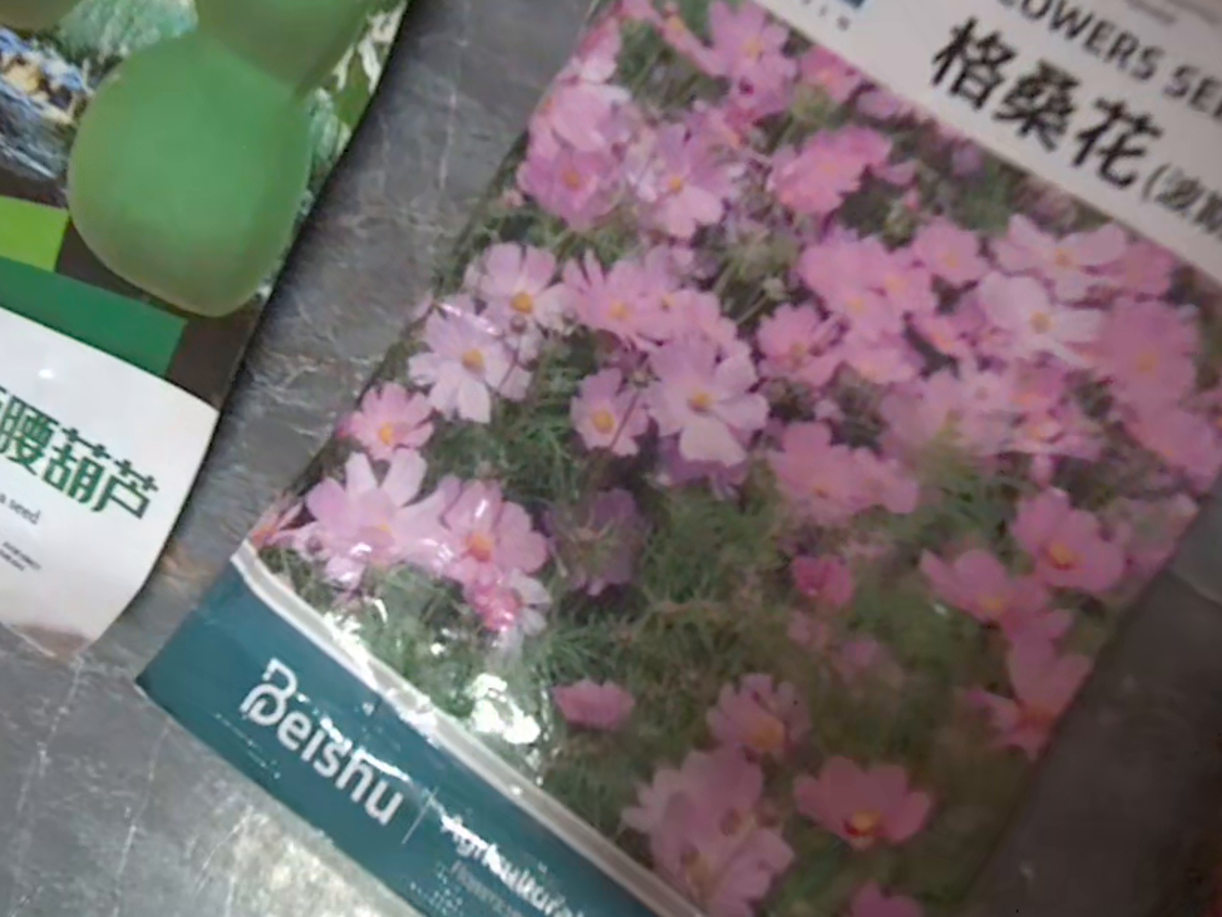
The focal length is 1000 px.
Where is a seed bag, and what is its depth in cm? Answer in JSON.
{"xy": [657, 624], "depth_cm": 14.0}
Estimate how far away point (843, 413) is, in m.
0.140
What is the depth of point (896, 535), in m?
0.138
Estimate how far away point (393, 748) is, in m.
0.148
